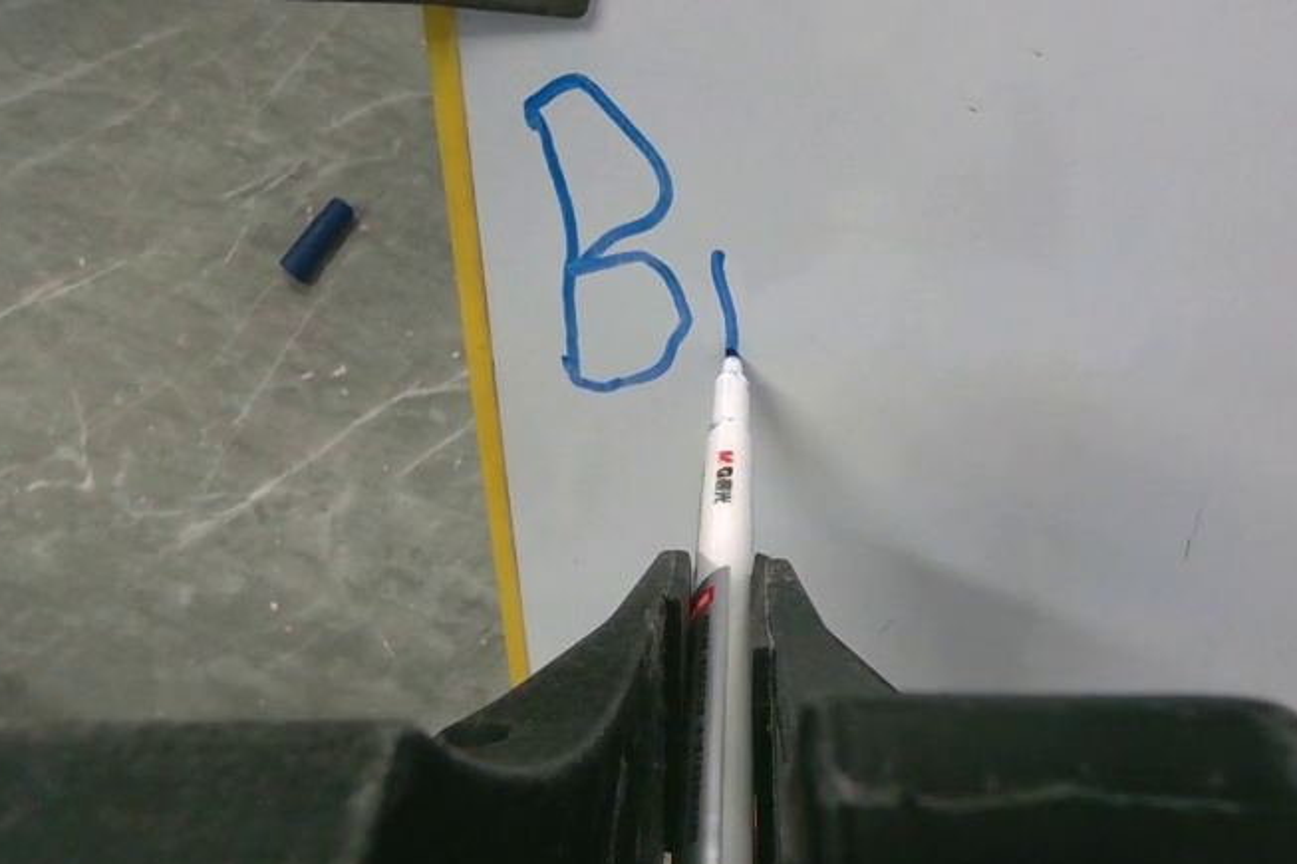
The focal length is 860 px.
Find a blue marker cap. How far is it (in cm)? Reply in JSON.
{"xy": [316, 243], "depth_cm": 38.4}
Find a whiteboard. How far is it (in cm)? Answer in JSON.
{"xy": [1152, 249], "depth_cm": 19.6}
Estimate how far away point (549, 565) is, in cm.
24.1
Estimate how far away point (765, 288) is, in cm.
20.0
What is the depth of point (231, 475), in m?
0.356
